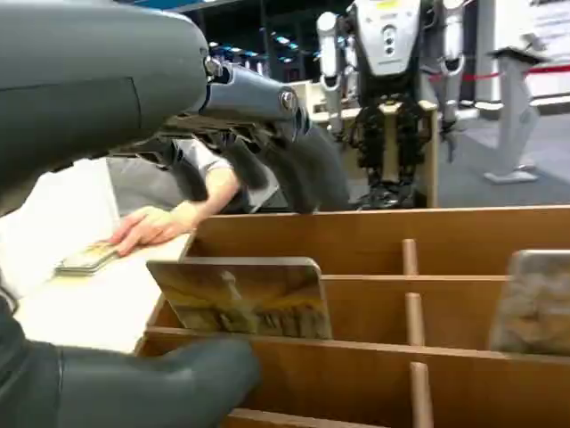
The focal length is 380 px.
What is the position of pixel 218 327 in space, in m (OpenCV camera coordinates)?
(-0.021, 0.036, 0.120)

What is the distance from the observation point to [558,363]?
0.329 ft

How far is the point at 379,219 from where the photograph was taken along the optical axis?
0.14 metres

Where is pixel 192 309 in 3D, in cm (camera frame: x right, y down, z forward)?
(-2.8, 2.9, 11.5)

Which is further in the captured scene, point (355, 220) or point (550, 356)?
point (355, 220)

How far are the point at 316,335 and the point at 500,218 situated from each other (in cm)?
7.5

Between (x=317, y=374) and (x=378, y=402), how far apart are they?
20mm

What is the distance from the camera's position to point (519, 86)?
2.22 meters

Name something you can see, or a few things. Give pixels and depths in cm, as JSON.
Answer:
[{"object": "picture card", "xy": [243, 299], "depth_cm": 10.7}]

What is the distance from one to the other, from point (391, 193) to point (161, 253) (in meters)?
1.63

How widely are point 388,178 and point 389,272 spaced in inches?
74.51

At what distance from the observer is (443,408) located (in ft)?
0.37

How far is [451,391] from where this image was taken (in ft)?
0.36

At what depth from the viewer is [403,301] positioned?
4.97 inches

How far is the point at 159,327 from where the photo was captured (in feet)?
0.42

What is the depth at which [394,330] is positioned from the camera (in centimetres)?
13.2
